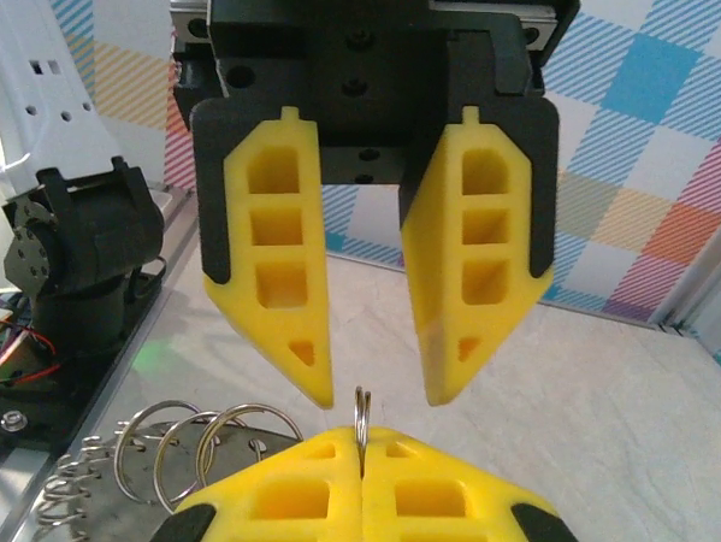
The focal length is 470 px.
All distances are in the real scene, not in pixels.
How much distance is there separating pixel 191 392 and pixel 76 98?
22.2 cm

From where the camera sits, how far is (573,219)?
681mm

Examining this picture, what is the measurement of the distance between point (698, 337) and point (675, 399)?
252 millimetres

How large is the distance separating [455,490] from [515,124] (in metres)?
0.08

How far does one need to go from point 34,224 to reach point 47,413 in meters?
0.13

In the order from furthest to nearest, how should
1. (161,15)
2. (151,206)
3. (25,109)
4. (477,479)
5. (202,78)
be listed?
(161,15), (151,206), (25,109), (202,78), (477,479)

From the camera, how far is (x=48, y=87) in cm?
28.2

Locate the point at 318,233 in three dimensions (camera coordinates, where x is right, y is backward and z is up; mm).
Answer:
(-9, -99, 8)

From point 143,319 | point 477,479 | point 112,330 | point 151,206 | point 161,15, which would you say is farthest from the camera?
point 161,15

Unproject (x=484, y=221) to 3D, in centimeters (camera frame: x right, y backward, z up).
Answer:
(2.8, -10.6, 1.1)

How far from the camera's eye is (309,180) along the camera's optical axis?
9.9 centimetres

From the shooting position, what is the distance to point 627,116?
1.980 feet

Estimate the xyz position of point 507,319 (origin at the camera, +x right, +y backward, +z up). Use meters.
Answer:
(0.033, -0.105, -0.011)

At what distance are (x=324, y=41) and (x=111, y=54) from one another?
56.5 centimetres

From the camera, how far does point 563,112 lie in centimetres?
59.8

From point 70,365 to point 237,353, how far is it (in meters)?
0.13

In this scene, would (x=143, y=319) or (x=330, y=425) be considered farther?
(x=143, y=319)

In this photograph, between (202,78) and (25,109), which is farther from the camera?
(25,109)

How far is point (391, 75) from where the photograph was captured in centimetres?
11.5

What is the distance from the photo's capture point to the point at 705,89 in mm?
589

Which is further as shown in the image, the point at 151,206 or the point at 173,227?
the point at 173,227

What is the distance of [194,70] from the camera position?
0.12 metres

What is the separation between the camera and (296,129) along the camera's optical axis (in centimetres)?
10.0
